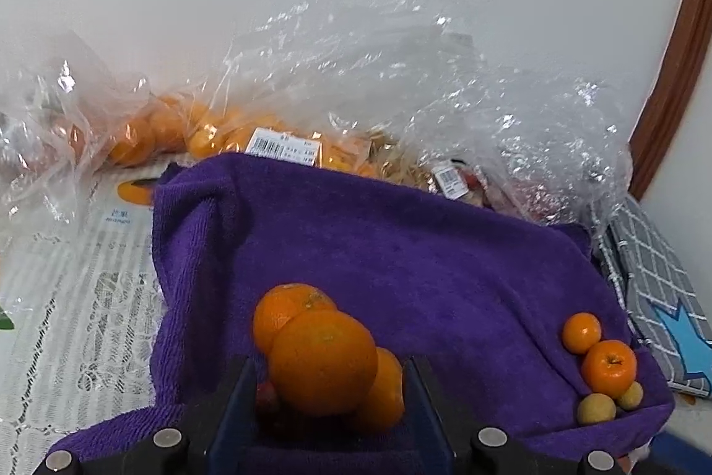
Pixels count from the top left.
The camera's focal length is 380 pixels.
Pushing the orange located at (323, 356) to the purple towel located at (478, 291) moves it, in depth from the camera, farther
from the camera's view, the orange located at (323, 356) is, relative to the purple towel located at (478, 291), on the left.
